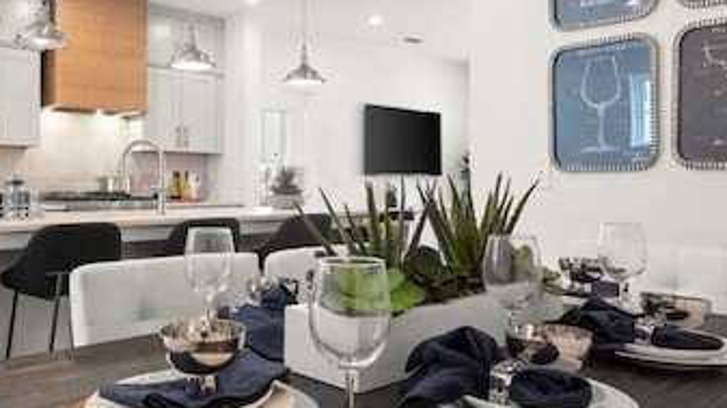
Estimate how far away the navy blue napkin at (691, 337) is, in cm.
117.6
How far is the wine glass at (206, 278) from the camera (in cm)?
127.4
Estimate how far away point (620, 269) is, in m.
1.418
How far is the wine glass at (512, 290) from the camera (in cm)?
103.1
